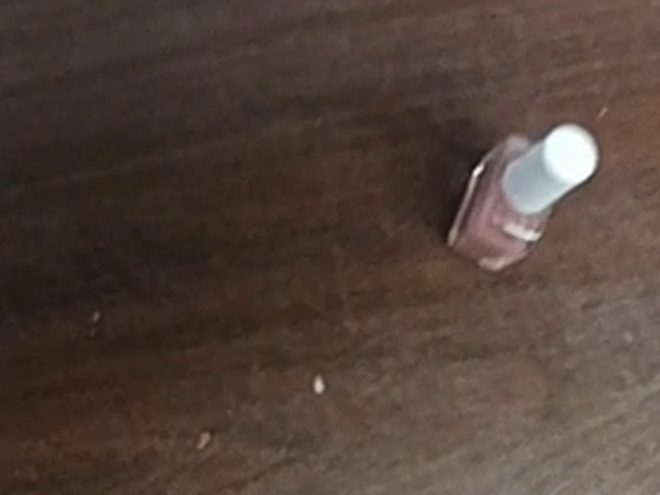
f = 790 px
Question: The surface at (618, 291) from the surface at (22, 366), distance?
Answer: 203 millimeters

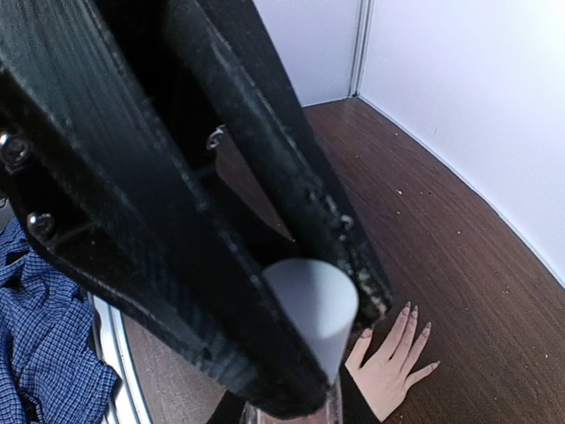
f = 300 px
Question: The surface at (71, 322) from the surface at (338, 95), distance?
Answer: 877 millimeters

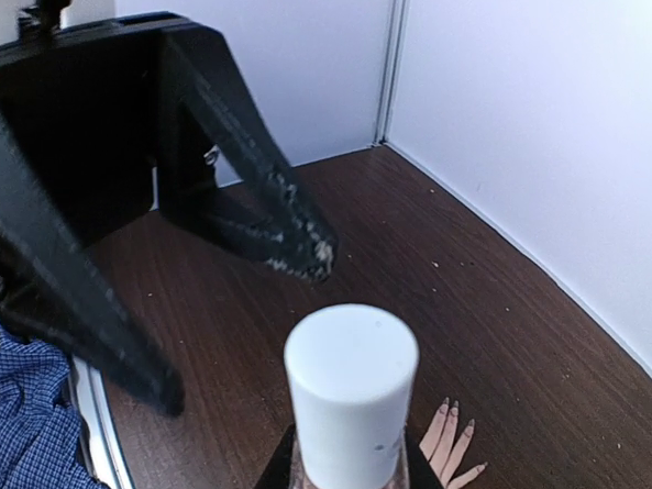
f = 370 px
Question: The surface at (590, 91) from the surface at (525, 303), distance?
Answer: 360 millimeters

